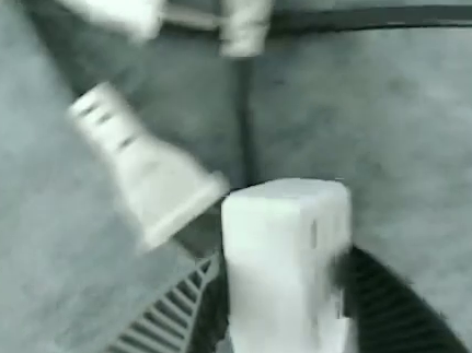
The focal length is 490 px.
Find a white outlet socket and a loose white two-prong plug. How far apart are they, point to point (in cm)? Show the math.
White outlet socket: pixel (288, 299), depth ≈ 11.0 cm
Loose white two-prong plug: pixel (151, 174), depth ≈ 12.8 cm
Gap in the image plane ≈ 4.5 cm
Depth gap = 12.8 − 11.0 = 1.8 cm
Straight-line distance = √(gap in the image plane² + depth gap²) = √(4.5² + 1.8²) = 4.8 cm
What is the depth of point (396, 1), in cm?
12.4
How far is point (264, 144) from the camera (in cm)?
12.8
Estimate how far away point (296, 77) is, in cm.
12.6
